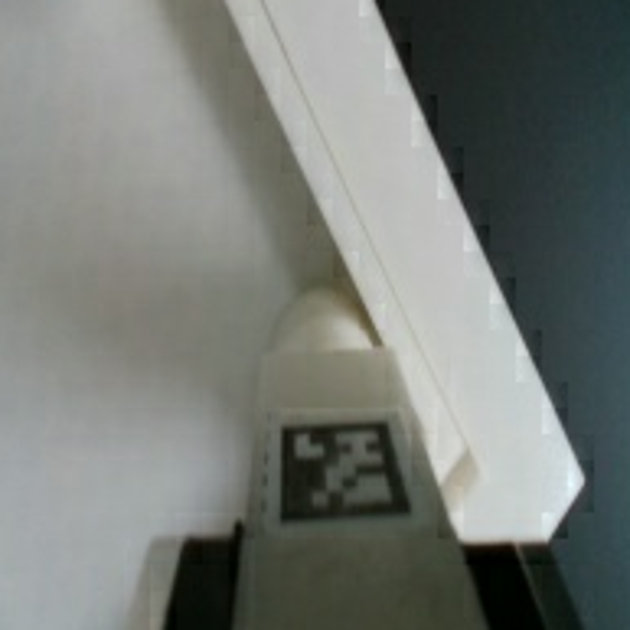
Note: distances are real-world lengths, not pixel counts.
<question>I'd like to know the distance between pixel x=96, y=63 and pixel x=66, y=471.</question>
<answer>roughly 6.8 cm</answer>
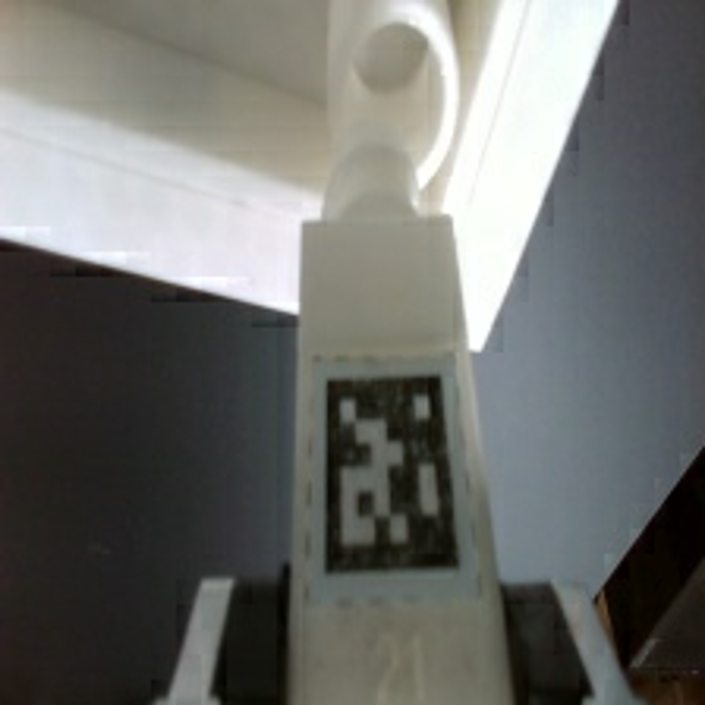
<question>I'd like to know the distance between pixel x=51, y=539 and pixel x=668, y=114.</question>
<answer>roughly 28.3 cm</answer>
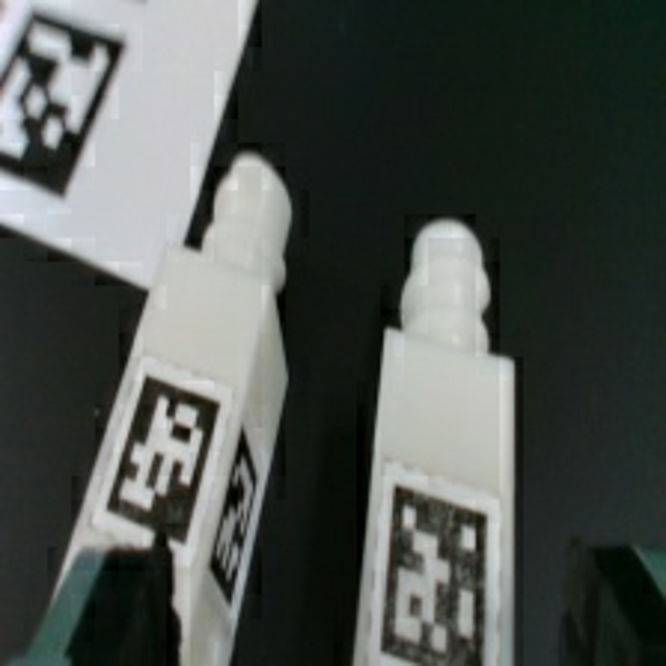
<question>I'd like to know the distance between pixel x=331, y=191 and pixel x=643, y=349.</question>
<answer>roughly 10.1 cm</answer>
